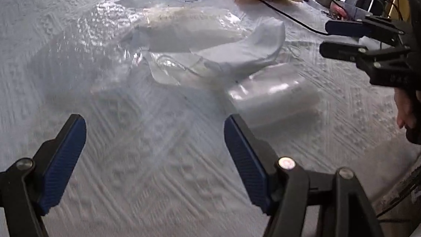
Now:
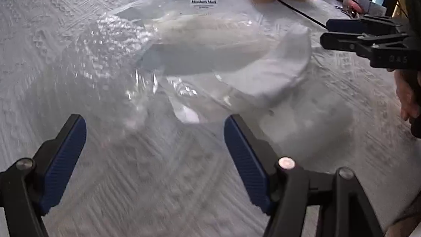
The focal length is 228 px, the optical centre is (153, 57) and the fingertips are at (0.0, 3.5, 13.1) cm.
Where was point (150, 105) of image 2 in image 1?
[133, 72]
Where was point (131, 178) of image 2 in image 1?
[111, 123]
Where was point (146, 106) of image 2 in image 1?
[130, 71]
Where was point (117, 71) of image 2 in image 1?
[109, 41]
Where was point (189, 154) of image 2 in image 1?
[162, 110]
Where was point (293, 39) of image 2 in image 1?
[266, 29]
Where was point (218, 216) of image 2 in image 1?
[182, 161]
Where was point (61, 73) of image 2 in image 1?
[63, 42]
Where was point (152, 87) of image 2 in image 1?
[137, 59]
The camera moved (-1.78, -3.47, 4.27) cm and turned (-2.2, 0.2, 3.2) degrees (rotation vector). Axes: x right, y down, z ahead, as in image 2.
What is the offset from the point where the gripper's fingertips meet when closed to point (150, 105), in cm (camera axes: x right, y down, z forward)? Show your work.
Match in image 1: (133, 72)
Lens distortion: small
Without the rotation = (133, 72) rotated by (2.2, -0.2, -3.2) degrees = (133, 64)
Disparity in y = 64 − 105 = -41 px
Pixels from centre = 64 − 57 = 7 px
Depth = (focal length × move down − pixels from centre × move ahead) / disparity = (228 × (-3.47) − 7 × 4.27) / (-41) = (-791.16 − 29.89) / (-41) = -821.05 / (-41) = 20.0 cm
Right of the camera = (x − centre x) × depth / focal length = (150 − 153) × 20.0 / 228 = -0.3 cm
Down from the camera = (y − centre y) × depth / focal length = (105 − 57) × 20.0 / 228 = 4.2 cm
From the fingertips = (right, down, depth) − fingertips = (-0.3, 4.2, 20.0) − (0.0, 3.5, 13.1) = (-0.3, 0.7, 6.9) cm
Would the fingertips close on that exact spot? no
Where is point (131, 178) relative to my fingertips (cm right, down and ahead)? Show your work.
Match in image 1: (111, 123)
Lens distortion: too large to triangulate
Estimated depth ≈ 14.4 cm
Right of the camera ≈ -1.5 cm
Down from the camera ≈ 8.5 cm
From the fingertips = (right, down, depth) − fingertips = (-1.5, 8.5, 14.4) − (0.0, 3.5, 13.1) = (-1.5, 5.0, 1.3) cm
Would the fingertips close on that exact spot? no
